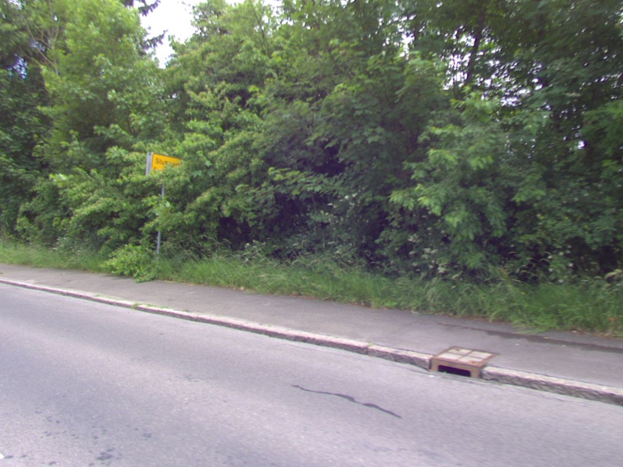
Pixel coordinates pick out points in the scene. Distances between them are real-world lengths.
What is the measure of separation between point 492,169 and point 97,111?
12.9 m

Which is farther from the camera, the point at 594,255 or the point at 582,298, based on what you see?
the point at 594,255

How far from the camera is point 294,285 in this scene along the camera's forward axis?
9357 millimetres

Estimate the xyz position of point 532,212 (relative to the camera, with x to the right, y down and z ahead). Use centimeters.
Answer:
(323, -31, 751)

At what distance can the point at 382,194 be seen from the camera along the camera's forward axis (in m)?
9.39

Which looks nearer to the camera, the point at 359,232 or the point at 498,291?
the point at 498,291

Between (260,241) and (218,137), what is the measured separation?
263cm

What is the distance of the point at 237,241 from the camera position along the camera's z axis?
39.5 feet

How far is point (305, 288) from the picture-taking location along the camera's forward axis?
9.00 metres

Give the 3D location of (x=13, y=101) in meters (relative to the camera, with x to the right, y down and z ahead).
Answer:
(-11.00, -4.73, 18.88)

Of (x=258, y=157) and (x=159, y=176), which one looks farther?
(x=159, y=176)

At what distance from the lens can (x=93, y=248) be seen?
15.2 metres

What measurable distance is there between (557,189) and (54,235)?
1613 cm

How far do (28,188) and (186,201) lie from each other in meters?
10.2

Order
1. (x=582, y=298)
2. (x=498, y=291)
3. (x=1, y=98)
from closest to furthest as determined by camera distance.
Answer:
(x=582, y=298) → (x=498, y=291) → (x=1, y=98)

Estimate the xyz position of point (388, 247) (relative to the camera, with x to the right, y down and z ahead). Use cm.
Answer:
(136, 24, 908)

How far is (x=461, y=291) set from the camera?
7.24 metres

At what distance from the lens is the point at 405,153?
8811mm

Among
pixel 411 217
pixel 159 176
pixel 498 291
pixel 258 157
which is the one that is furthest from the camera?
pixel 159 176

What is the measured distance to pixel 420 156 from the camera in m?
8.69

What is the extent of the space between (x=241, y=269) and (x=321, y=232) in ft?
5.82

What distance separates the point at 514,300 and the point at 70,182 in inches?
476

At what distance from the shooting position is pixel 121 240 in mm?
13858
